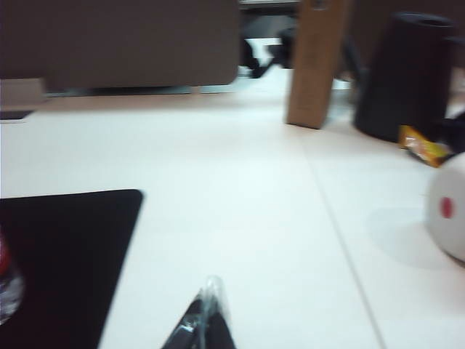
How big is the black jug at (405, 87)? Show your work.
Actual span ≈ 18.9 cm
Edge pixels: (393, 141), (423, 14)
Span in pixels = √((423 - 393)² + (141 - 14)²) = 130 px
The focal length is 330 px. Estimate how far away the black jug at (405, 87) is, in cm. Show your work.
Depth = focal length · actual span / span in pixels = 330 · 18.9 / 130 = 48.0 cm
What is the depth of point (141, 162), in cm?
47.6
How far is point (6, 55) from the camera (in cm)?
69.4
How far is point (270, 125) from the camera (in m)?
0.590
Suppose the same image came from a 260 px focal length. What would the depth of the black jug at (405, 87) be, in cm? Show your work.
Depth = focal length · actual span / span in pixels = 260 · 18.9 / 130 = 37.8 cm
